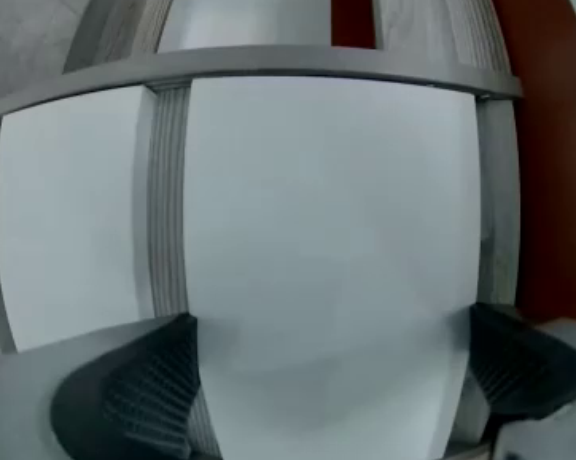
### Tell me the distance from the viewpoint to the red-brown panel at [540, 115]. Answer in a sentence.
From where the picture was taken, the red-brown panel at [540, 115] is about 2.5 inches away.

### Checking: how far is the point at [326, 296] from my camera right now? Answer in a sentence.
The distance between the lens and the point at [326, 296] is 3.5 inches.

### What's the distance between the desk drawer at [325, 226] and the red-brown panel at [540, 115]? Answer in a sentence.
The segment joining the desk drawer at [325, 226] and the red-brown panel at [540, 115] has a length of 4.3 inches.

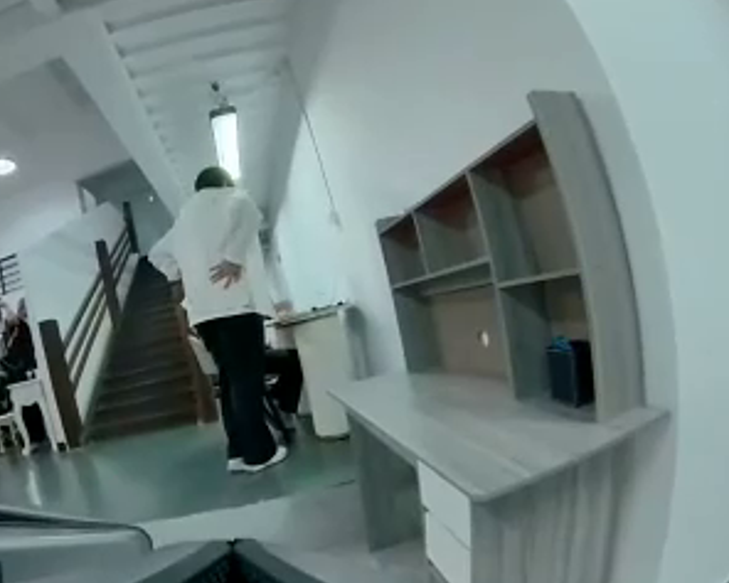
### Tell me the distance from the viewpoint to the desk at [513, 436]. Answer in a sentence.
From where the picture was taken, the desk at [513, 436] is about 25.9 inches away.

### Checking: how far is the point at [45, 217] from my camera right now? Answer in a sentence.
The distance between the lens and the point at [45, 217] is 122.1 inches.

### What's the distance between the point at [227, 119] and the point at [28, 55]? Answer in a sentence.
The segment joining the point at [227, 119] and the point at [28, 55] has a length of 54.1 inches.

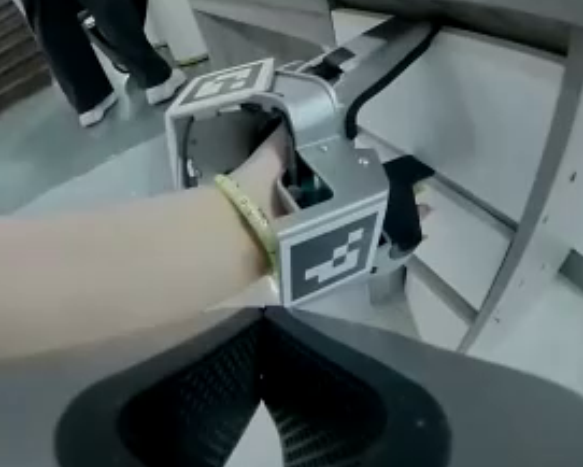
### Tell me the distance from the viewpoint to the point at [89, 97]. Answer in a sentence.
From where the picture was taken, the point at [89, 97] is about 42.9 inches away.

### Checking: how far is the point at [50, 175] from my camera right now? Answer in a sentence.
The distance between the lens and the point at [50, 175] is 38.8 inches.

### What's the distance between the point at [261, 48] and the point at [239, 3]? Answer in a sentence.
The segment joining the point at [261, 48] and the point at [239, 3] has a length of 17.5 inches.

